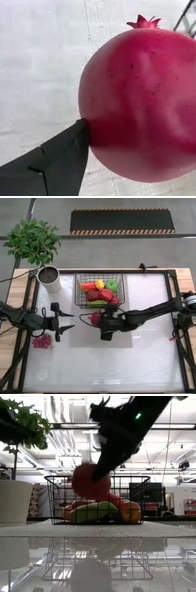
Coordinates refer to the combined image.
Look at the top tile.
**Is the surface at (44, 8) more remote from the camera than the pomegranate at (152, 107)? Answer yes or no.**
yes

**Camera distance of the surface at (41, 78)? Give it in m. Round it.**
0.20

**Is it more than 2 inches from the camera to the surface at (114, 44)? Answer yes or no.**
yes

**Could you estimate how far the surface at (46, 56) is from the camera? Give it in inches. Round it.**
8

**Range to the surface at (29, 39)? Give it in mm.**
209

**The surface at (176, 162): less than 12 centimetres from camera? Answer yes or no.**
yes

